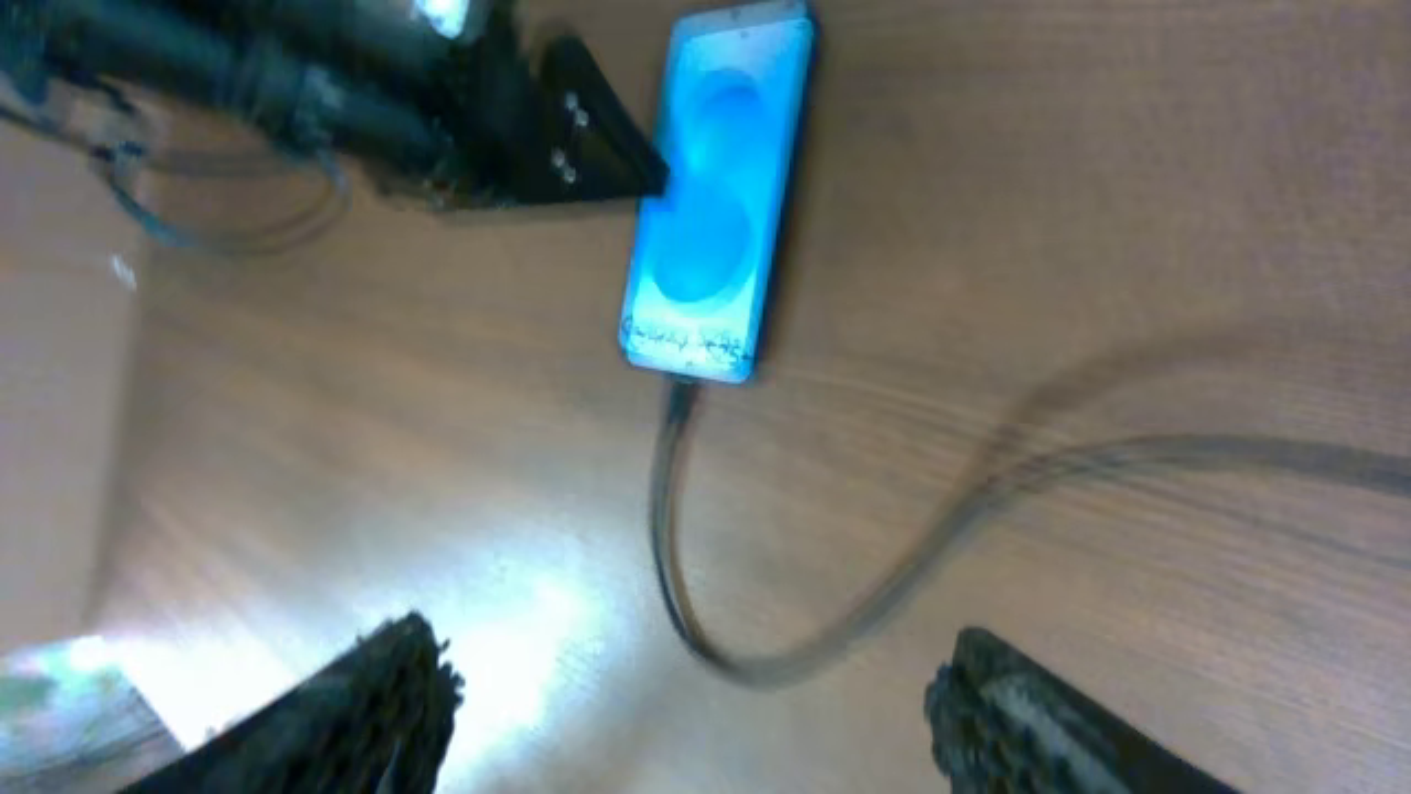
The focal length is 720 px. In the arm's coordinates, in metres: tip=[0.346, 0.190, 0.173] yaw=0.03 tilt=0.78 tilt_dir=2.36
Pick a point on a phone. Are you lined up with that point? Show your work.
Phone: at (741, 47)
Where the gripper would land if it went straight down: (1001, 544)
Offset right in the image ≈ -0.098 m
Offset up in the image ≈ 0.209 m
Image right, in the arm's axes = (cos(yaw), sin(yaw)) = (cos(0.03), sin(0.03)) = (1.000, 0.030)
Image up, in the arm's axes = (-sin(yaw), cos(yaw)) = (-0.030, 1.000)
Move = offset right * image right + offset up * image up = -0.098 * (1.000, 0.030) + 0.209 * (-0.030, 1.000) = (-0.104, 0.206) m
Target = tip + move = (0.346, 0.190) + (-0.104, 0.206) = (0.242, 0.396) m
Distance to move = sqrt((-0.104)^2 + 0.206^2) = 0.231 m
Lined up (within 0.02 m)? 0.231 >= 0.02, so no
